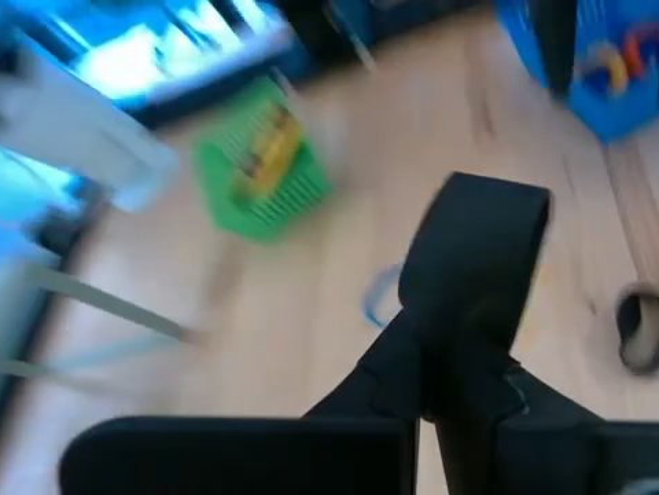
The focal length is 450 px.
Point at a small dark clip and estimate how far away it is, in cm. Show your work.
Location: (644, 327)
Endpoints: (635, 373), (650, 288)
Size in pixels = sqrt((650 - 635)^2 + (373 - 288)^2) = 86 px
Real size ≈ 5.3 cm
Distance = focal length * real size / size in pixels = 450 * 5.3 / 86 = 27.7 cm
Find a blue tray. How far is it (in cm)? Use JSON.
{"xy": [623, 69], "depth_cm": 33.0}
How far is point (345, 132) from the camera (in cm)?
47.3
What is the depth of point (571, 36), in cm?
20.4
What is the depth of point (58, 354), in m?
0.492
